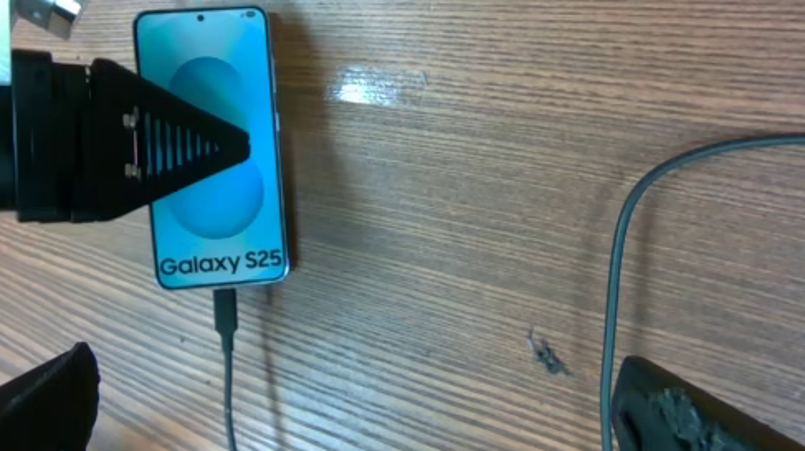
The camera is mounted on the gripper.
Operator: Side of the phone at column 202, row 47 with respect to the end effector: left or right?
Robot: Should be left.
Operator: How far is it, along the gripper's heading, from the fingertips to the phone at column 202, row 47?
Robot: Roughly 0.195 metres ahead of the tips.
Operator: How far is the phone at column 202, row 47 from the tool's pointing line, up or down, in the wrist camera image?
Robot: Nudge it 0.023 metres up.
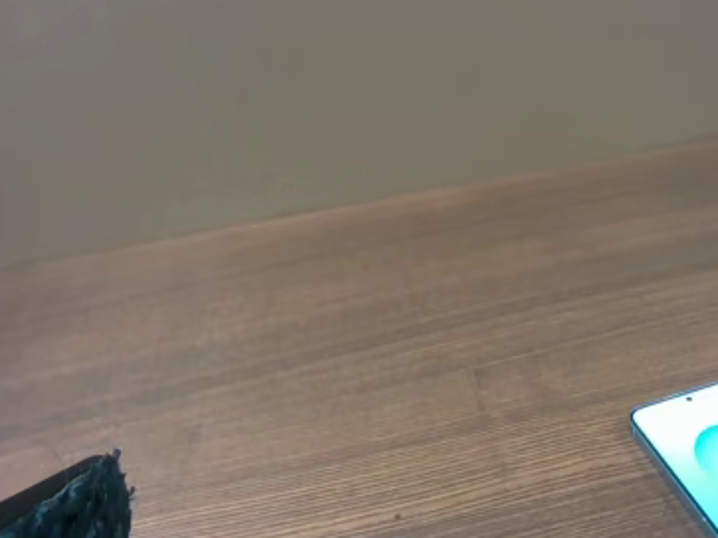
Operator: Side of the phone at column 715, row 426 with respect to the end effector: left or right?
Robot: Should be right.
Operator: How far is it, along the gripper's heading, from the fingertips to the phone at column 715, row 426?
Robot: Roughly 0.176 metres ahead of the tips.
